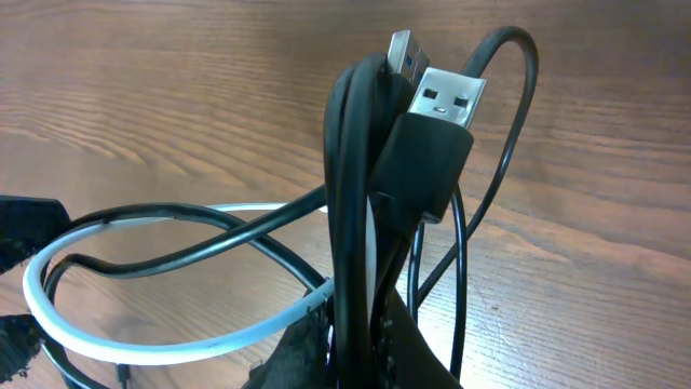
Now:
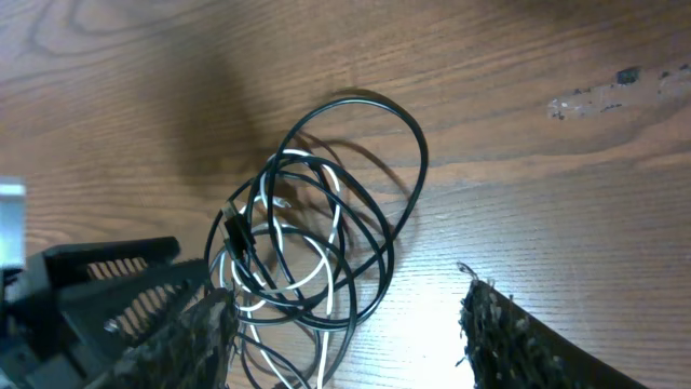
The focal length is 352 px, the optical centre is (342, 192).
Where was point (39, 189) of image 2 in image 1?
[130, 103]
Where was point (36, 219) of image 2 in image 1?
[112, 131]
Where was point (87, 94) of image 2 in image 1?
[225, 28]
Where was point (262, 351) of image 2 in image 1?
hidden
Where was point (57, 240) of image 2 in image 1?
[128, 159]
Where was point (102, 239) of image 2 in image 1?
[178, 176]
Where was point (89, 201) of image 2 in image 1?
[180, 134]
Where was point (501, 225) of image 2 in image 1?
[672, 331]
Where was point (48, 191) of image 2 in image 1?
[137, 108]
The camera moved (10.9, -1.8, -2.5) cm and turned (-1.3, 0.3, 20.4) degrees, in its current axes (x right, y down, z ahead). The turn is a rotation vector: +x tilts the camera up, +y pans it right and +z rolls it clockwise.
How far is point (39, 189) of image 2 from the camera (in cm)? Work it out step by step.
Match in image 1: (130, 103)
Lens distortion: small
With the camera's turn undone = (130, 103) rotated by (1.3, -0.3, -20.4) degrees = (107, 175)
Disparity in x = 107 - 39 = 68 px
Pixels from centre = 107 - 342 = -235 px
Depth = (focal length × move right - pixels from centre × move ahead) / disparity = (352 × 10.9 - (-235) × (-2.5)) / 68 = (3836.8 - 587.5) / 68 = 3249.3 / 68 = 47.8 cm
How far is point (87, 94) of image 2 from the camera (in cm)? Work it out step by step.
Match in image 1: (225, 28)
Lens distortion: small
With the camera's turn undone = (225, 28) rotated by (1.3, -0.3, -20.4) degrees = (170, 70)
Disparity in x = 170 - 87 = 83 px
Pixels from centre = 170 - 342 = -172 px
Depth = (focal length × move right - pixels from centre × move ahead) / disparity = (352 × 10.9 - (-172) × (-2.5)) / 83 = (3836.8 - 430) / 83 = 3406.8 / 83 = 41.0 cm
